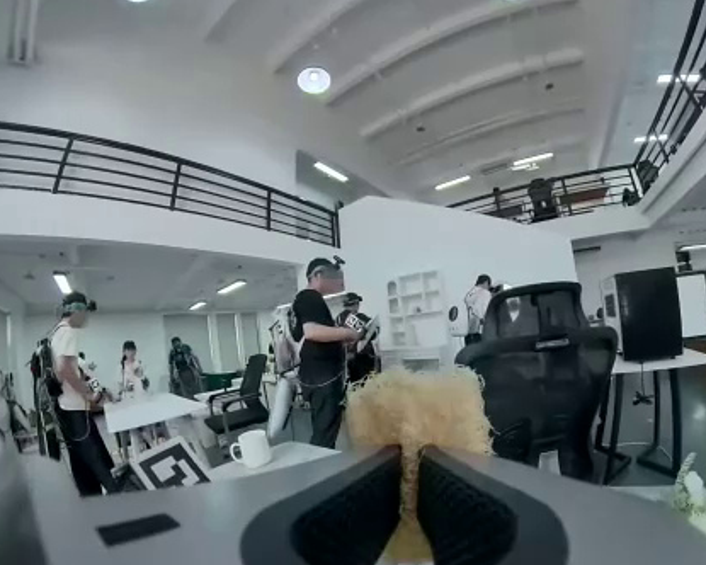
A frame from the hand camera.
(1) What's the camera's distance to point 480,256? (Unit: m) Roughly is fine.
Solution: 3.35 m
(2) Say which is nearer to the lens: point 395,458 or point 565,376.
Solution: point 395,458
(3) Point 398,325 or point 295,462: which one is nearer the camera?
Solution: point 295,462
(4) Distance from camera to point 252,205: does it exceed 2 m?
Solution: yes
(5) Tell me how far into the scene point 543,429 sits, measured from the camera. (Unit: m) Roughly is fine.
Solution: 0.55 m
(6) In three-dimensional space, how far apart are point 565,376 and point 398,325? (Unit: m) Roughly is fine.
Solution: 3.44 m
(7) Any idea how far point 252,205 is from point 395,458? (Unit: m) Roughly is fine.
Solution: 4.33 m
